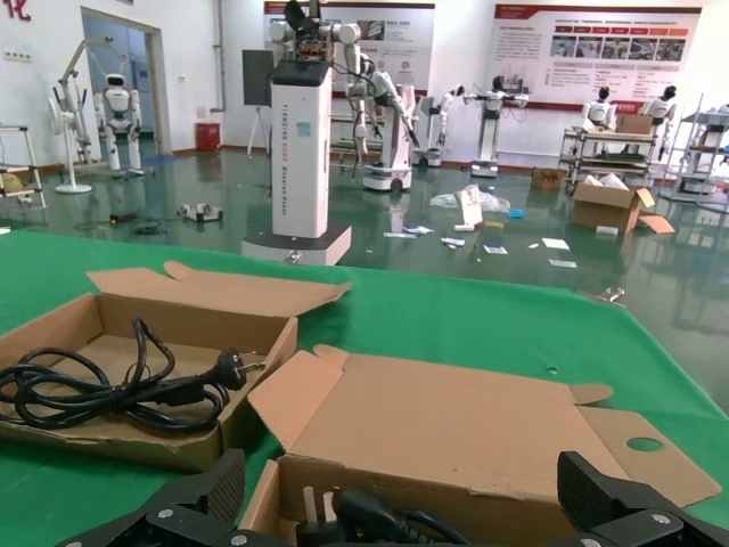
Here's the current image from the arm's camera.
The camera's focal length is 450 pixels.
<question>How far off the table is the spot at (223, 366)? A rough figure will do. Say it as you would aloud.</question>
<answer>two inches</answer>
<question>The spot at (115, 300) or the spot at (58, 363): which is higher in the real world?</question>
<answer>the spot at (115, 300)</answer>
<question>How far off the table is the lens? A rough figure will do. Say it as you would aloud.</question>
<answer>ten inches</answer>
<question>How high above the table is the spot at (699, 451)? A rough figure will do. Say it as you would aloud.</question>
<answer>zero inches</answer>
